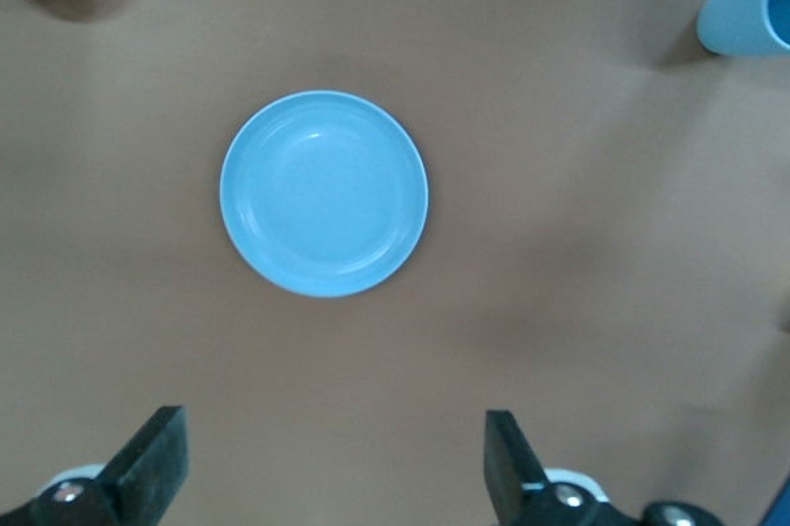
1. Check whether the end effector's approach axis comes within 32 millimeters of the blue plate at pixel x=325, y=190.
[a] No [b] Yes
[a] No
2. Tell me whether the jaws would still fall short of the blue plate once pushed 170 millimeters along their axis.
[a] No [b] Yes
[b] Yes
